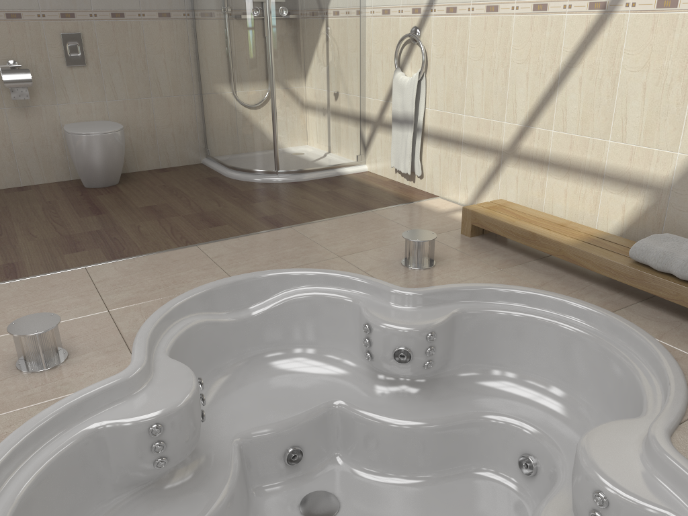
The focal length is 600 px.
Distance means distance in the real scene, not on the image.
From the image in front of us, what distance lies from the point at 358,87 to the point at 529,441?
2.62 metres

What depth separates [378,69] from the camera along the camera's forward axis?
3853 mm

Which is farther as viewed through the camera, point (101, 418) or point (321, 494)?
point (321, 494)

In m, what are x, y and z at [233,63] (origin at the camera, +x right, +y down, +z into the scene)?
(-0.70, -1.23, 3.77)

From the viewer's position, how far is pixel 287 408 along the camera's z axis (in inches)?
90.4

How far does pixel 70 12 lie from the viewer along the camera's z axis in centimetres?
374

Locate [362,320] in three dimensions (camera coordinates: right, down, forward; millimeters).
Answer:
(72, 241, 2312)

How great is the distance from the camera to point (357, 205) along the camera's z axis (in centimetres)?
343

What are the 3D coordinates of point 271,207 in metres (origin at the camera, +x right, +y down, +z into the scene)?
(-0.41, -0.29, 3.40)

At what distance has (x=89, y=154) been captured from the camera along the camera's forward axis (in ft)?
11.9

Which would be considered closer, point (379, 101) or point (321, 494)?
point (321, 494)

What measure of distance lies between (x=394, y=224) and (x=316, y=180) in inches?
40.9

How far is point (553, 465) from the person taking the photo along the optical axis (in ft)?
6.69

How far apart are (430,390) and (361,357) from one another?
31 centimetres

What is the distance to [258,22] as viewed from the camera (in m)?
3.61

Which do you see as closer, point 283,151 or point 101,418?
point 101,418

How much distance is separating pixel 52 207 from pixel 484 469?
2.75 m

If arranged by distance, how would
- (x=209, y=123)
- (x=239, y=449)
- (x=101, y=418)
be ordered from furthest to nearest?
(x=209, y=123), (x=239, y=449), (x=101, y=418)

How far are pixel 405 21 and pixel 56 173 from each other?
2480 millimetres

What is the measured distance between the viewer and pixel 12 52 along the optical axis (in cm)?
365

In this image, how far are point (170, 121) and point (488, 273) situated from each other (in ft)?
9.07

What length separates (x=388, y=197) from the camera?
3568 millimetres

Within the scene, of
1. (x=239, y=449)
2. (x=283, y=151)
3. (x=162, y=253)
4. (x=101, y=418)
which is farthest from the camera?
(x=283, y=151)
